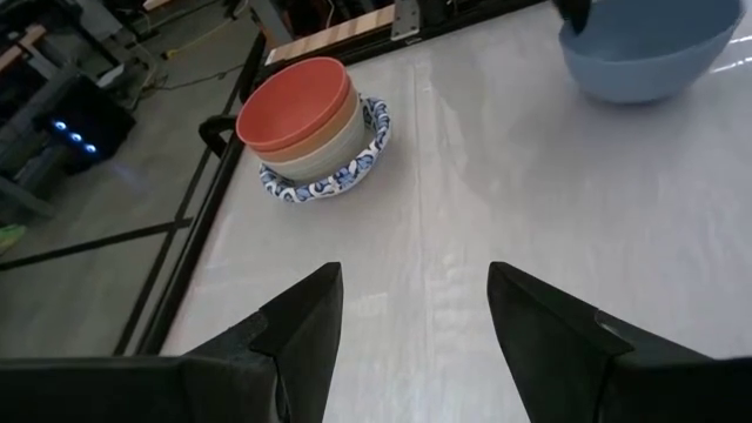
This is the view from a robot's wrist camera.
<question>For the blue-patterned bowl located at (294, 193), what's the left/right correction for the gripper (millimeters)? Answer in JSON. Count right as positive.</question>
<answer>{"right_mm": -123}</answer>
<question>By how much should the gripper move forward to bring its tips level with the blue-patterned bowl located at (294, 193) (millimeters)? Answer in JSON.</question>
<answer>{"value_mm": 378}</answer>
